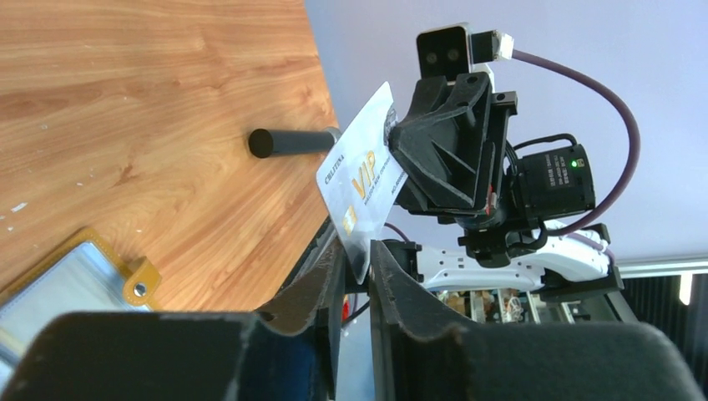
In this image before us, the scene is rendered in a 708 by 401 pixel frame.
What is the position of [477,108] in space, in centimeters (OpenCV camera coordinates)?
(8.1, -6.7, 25.0)

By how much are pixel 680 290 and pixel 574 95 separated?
15.162ft

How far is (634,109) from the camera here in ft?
2.184

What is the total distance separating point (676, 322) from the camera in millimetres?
4112

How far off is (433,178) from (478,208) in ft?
0.152

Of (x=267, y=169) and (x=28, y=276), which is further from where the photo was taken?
(x=267, y=169)

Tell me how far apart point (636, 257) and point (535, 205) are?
27.04 inches

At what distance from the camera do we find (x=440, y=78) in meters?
0.265

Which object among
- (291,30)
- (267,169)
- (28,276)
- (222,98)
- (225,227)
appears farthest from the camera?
(291,30)

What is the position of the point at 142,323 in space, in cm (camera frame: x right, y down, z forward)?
(-2.0, 1.1, 3.3)

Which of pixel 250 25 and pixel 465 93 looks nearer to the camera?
pixel 465 93

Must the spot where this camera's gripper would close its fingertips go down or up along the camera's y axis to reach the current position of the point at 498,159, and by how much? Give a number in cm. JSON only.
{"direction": "up", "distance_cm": 4.8}

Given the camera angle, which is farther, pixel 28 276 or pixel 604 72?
pixel 604 72

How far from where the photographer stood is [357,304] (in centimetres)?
68.2

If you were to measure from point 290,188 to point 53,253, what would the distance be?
1.055 ft

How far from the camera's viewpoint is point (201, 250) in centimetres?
34.2

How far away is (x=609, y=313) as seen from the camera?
5.087 m

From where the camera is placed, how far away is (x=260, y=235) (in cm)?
43.8

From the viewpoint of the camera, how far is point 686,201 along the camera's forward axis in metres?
0.717

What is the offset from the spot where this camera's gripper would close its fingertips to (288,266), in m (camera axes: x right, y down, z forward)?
(-0.096, 0.067, 0.339)

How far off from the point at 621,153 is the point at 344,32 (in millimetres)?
596

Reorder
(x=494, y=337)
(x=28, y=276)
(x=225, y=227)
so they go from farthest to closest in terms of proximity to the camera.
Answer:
(x=225, y=227) → (x=28, y=276) → (x=494, y=337)

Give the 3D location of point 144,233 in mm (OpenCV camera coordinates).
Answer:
(-173, 23, 286)

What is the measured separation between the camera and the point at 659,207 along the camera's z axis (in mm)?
733

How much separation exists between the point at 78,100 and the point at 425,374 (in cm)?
30.5

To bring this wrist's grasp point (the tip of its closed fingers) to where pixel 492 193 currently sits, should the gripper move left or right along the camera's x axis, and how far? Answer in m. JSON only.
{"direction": "right", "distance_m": 0.088}

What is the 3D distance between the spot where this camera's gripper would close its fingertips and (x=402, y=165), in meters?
0.060
